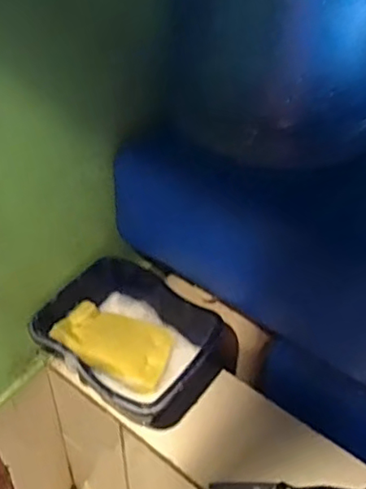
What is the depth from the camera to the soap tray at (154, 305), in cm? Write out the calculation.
Opposite edges: (69, 281), (203, 394)
Real span parallel to the image plane ≈ 22.0 cm
Span in the image = √((203 − 69)² + (394 − 281)²) = 175 px
Focal length ≈ 560 px
Depth = focal length × real span / span in the image = 560 × 22.0 / 175 = 70.4 cm
